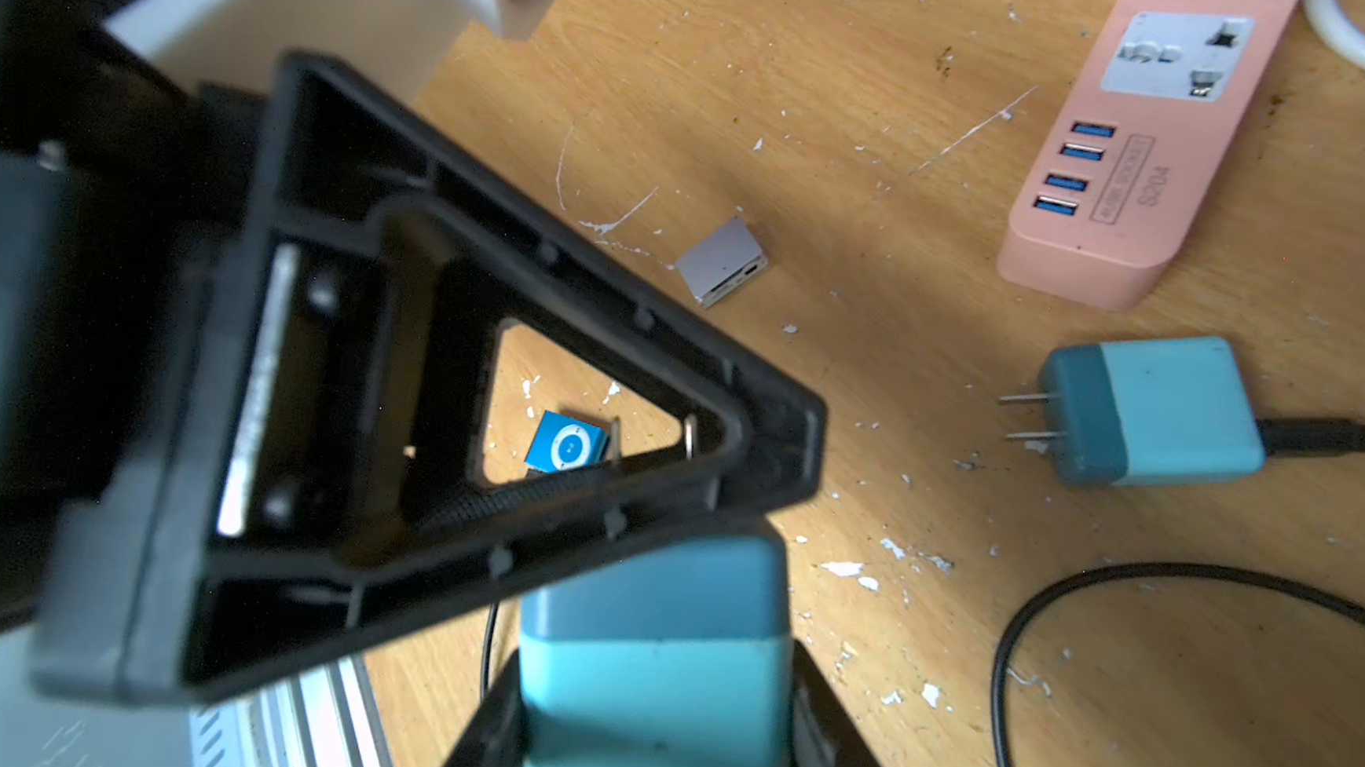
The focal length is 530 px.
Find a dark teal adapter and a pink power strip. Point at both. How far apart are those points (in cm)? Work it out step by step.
Dark teal adapter: pixel (1146, 404), depth ≈ 16.3 cm
Pink power strip: pixel (1125, 166), depth ≈ 18.3 cm
Offset in the image plane ≈ 7.7 cm
Depth offset = 18.3 - 16.3 = 2.0 cm
Distance = sqrt(offset in the image plane^2 + depth offset^2) = sqrt(7.7^2 + 2.0^2) = 8.0 cm
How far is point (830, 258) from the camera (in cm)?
25.2
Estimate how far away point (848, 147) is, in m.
0.27
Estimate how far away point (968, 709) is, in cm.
17.7
